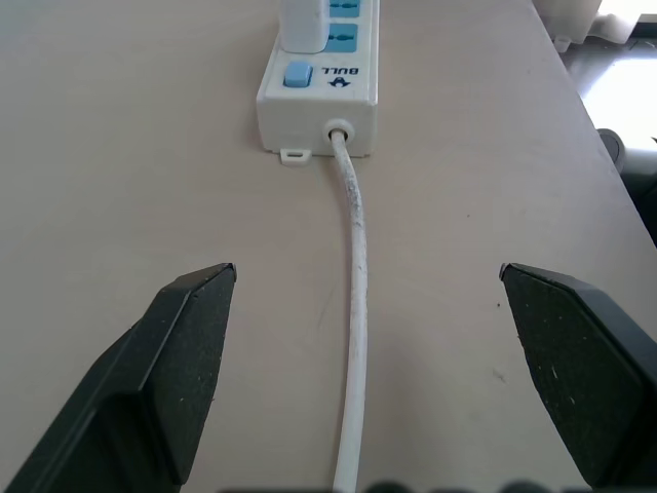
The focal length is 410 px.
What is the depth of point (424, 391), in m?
0.133
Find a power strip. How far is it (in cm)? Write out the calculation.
Pixel: (311, 95)
Opposite edges: (263, 81), (377, 83)
Span in pixels = sqrt((377 - 263)**2 + (83 - 81)**2) = 114 px
Real span ~ 5.6 cm
Distance = focal length * real span / span in pixels = 410 * 5.6 / 114 = 20.1 cm
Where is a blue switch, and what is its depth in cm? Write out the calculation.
Pixel: (300, 71)
Opposite edges: (285, 74), (311, 74)
Span in pixels = 311 - 285 = 26 px
Real span ~ 1.2 cm
Distance = focal length * real span / span in pixels = 410 * 1.2 / 26 = 18.9 cm
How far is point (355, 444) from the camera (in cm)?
11.9
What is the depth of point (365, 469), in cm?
12.1
